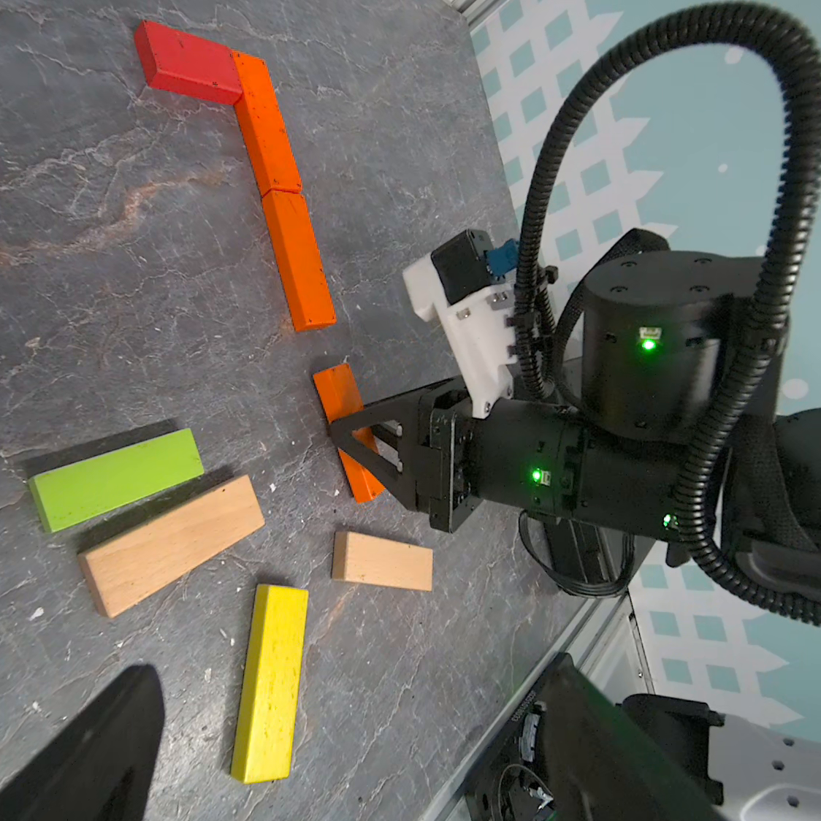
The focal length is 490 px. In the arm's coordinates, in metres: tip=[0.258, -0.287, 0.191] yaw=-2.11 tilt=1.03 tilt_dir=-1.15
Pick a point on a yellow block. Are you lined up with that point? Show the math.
Yellow block: pixel (263, 754)
Where the gripper would land if lowered vertically: (72, 633)
Error right in the picture ≈ 0.095 m
Error up in the picture ≈ -0.060 m
Picture right, in the arm's axes = (cos(yaw), sin(yaw)) = (cos(-2.11), sin(-2.11)) = (-0.513, -0.858)
Picture up, in the arm's axes = (-sin(yaw), cos(yaw)) = (0.858, -0.513)
Move = error right × picture right + error up × picture up = 0.095 × (-0.513, -0.858) + (-0.060) × (0.858, -0.513) = (-0.100, -0.051) m
Target = tip + move = (0.258, -0.287) + (-0.100, -0.051) = (0.158, -0.338) m
Distance to move = √((-0.100)² + (-0.051)²) = 0.112 m
Lined up (within 0.02 m)? 0.112 ≥ 0.02, so no
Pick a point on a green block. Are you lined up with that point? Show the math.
Green block: pixel (82, 490)
Where the gripper would land if lowered vertically: (72, 633)
Error right in the picture ≈ -0.008 m (as if seen from straight overhead; perspective puts the point's pixel right of the landing spot)
Error up in the picture ≈ 0.057 m
Picture right, in the arm's axes = (cos(yaw), sin(yaw)) = (cos(-2.11), sin(-2.11)) = (-0.513, -0.858)
Picture up, in the arm's axes = (-sin(yaw), cos(yaw)) = (0.858, -0.513)
Move = error right × picture right + error up × picture up = -0.008 × (-0.513, -0.858) + 0.057 × (0.858, -0.513) = (0.053, -0.022) m
Target = tip + move = (0.258, -0.287) + (0.053, -0.022) = (0.311, -0.309) m
Distance to move = √(0.053² + (-0.022)²) = 0.057 m
Lined up (within 0.02 m)? 0.057 ≥ 0.02, so no
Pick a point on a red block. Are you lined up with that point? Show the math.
Red block: pixel (190, 67)
Where the gripper would land if lowered vertically: (72, 633)
Error right in the picture ≈ 0.012 m
Error up in the picture ≈ 0.301 m
Picture right, in the arm's axes = (cos(yaw), sin(yaw)) = (cos(-2.11), sin(-2.11)) = (-0.513, -0.858)
Picture up, in the arm's axes = (-sin(yaw), cos(yaw)) = (0.858, -0.513)
Move = error right × picture right + error up × picture up = 0.012 × (-0.513, -0.858) + 0.301 × (0.858, -0.513) = (0.252, -0.165) m
Target = tip + move = (0.258, -0.287) + (0.252, -0.165) = (0.510, -0.452) m
Distance to move = √(0.252² + (-0.165)²) = 0.301 m
Lined up (within 0.02 m)? 0.301 ≥ 0.02, so no
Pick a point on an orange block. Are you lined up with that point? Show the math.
Orange block: pixel (258, 109)
Where the gripper would land if lowered vertically: (72, 633)
Error right in the picture ≈ 0.062 m
Error up in the picture ≈ 0.307 m
Picture right, in the arm's axes = (cos(yaw), sin(yaw)) = (cos(-2.11), sin(-2.11)) = (-0.513, -0.858)
Picture up, in the arm's axes = (-sin(yaw), cos(yaw)) = (0.858, -0.513)
Move = error right × picture right + error up × picture up = 0.062 × (-0.513, -0.858) + 0.307 × (0.858, -0.513) = (0.232, -0.211) m
Target = tip + move = (0.258, -0.287) + (0.232, -0.211) = (0.490, -0.498) m
Distance to move = √(0.232² + (-0.211)²) = 0.314 m
Lined up (within 0.02 m)? 0.314 ≥ 0.02, so no
